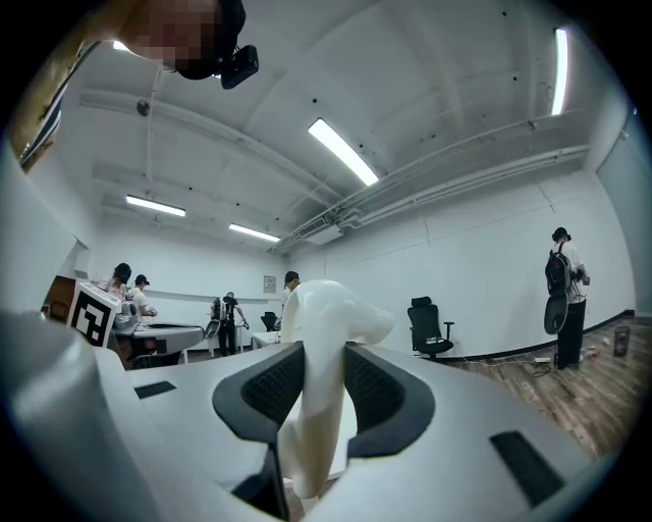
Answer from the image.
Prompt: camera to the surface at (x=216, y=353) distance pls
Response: 2.83m

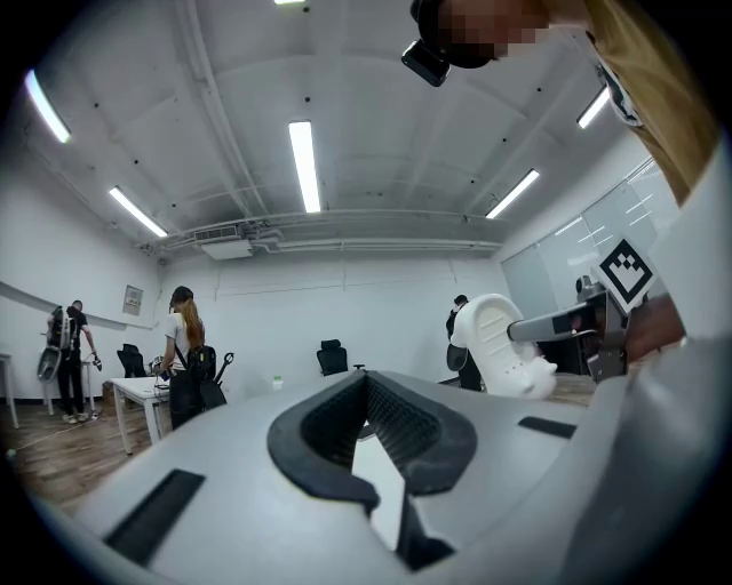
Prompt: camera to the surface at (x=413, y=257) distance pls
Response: 3.70m

